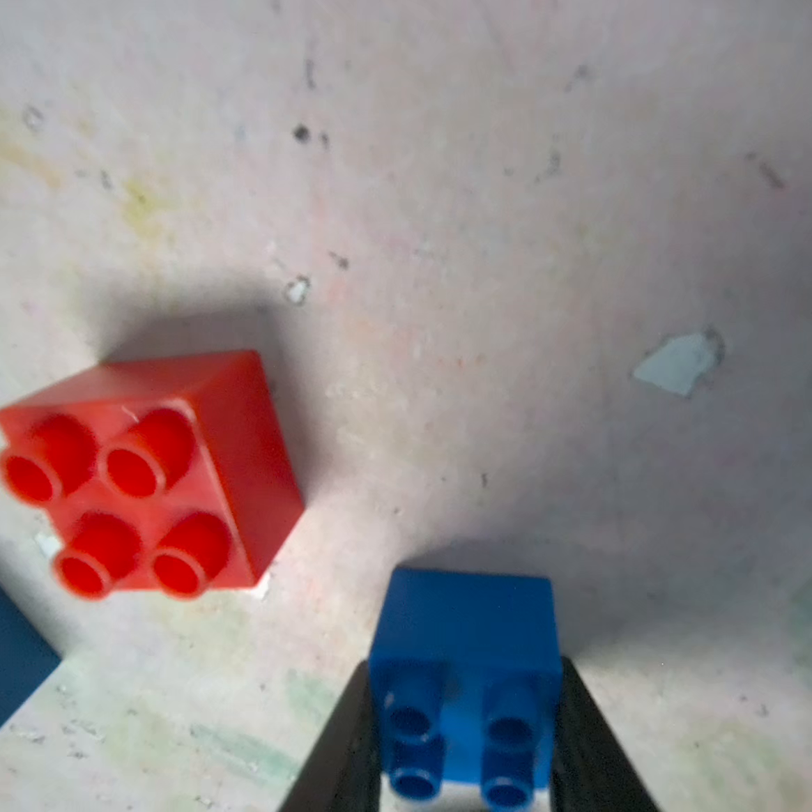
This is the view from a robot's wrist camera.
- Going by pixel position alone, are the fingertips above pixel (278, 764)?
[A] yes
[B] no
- [A]
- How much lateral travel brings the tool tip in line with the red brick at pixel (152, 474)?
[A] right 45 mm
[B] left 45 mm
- [B]
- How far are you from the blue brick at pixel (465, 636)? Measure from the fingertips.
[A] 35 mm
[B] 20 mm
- [B]
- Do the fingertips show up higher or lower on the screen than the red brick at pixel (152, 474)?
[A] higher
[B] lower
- [B]
